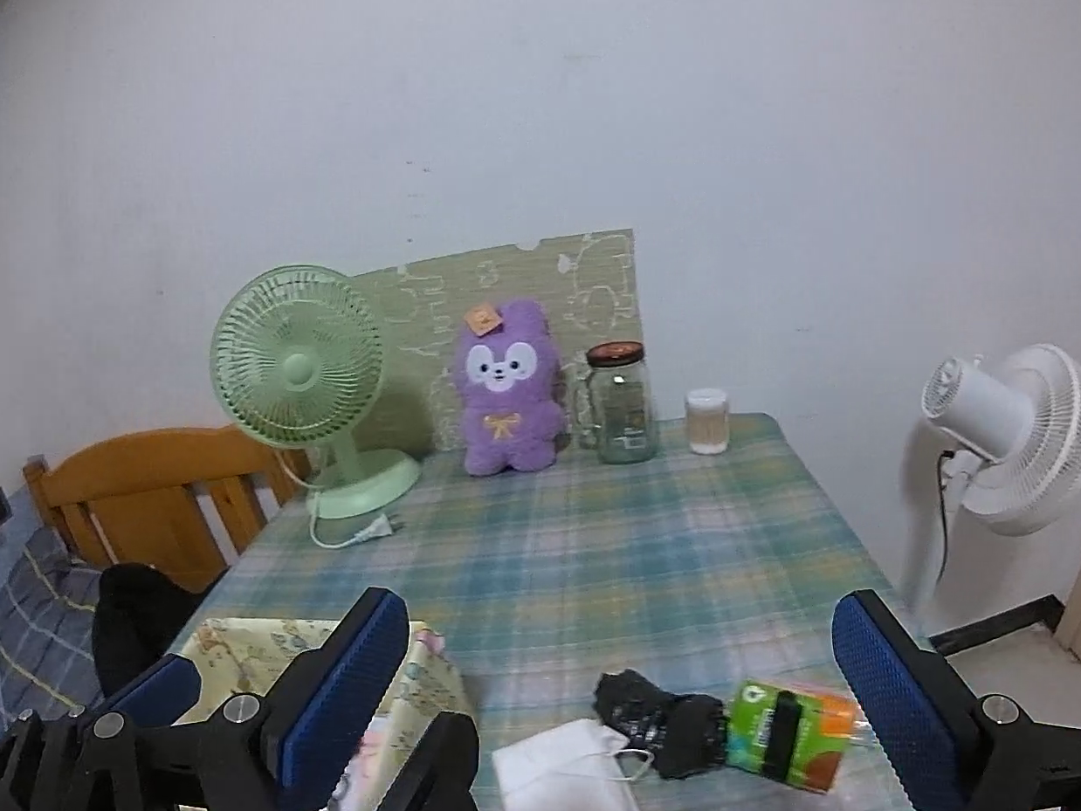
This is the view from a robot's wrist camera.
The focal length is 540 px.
End to end, the purple plush toy spans about 21.3 centimeters.
The width of the purple plush toy is 12.5 centimeters.
Looking through the camera, the purple plush toy is about 65.6 centimeters away.
The z-distance from the camera to the white fan is 58.8 centimeters.
